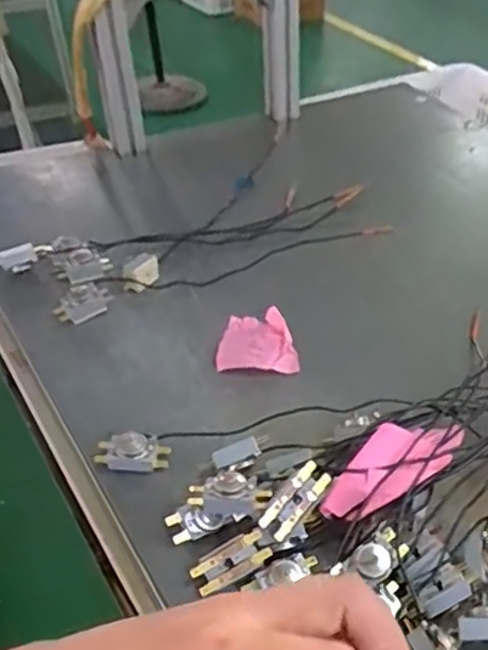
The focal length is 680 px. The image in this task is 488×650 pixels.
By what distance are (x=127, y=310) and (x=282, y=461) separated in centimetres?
27.4

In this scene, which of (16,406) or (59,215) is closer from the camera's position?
(16,406)

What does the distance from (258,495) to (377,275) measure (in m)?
0.363

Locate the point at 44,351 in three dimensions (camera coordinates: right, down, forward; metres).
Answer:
(-0.195, 0.035, 0.717)

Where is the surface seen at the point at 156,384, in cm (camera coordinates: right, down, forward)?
(-8.0, 6.2, 66.4)

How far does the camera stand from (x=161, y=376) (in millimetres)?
671

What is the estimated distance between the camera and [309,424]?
1.831ft

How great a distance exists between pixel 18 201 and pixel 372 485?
2.053ft

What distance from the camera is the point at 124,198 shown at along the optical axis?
3.269 feet

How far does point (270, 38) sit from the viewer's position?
46.05 inches

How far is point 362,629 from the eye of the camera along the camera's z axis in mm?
213

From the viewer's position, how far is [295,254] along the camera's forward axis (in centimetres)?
78.4

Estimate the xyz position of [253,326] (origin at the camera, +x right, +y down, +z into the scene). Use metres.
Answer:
(0.013, 0.007, 0.708)

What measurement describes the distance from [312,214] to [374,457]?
463 mm

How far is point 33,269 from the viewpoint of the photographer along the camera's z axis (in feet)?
2.588

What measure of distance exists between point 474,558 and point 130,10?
811 millimetres

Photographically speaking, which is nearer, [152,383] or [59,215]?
[152,383]

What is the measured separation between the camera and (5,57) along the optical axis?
2.077 m

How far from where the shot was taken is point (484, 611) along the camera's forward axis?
0.411 m

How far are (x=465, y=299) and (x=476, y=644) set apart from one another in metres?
0.488
